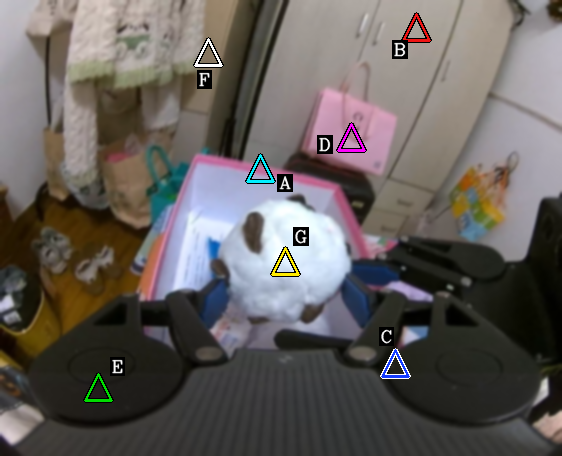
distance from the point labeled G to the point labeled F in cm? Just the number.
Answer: 107.9
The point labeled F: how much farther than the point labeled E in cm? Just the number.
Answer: 85.6
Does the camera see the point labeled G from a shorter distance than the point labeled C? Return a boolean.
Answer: False
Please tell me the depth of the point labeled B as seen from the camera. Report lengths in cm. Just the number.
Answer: 73.9
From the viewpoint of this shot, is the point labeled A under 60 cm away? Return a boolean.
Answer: True
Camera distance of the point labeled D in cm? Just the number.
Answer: 92.2
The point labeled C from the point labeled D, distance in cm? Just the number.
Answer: 95.8
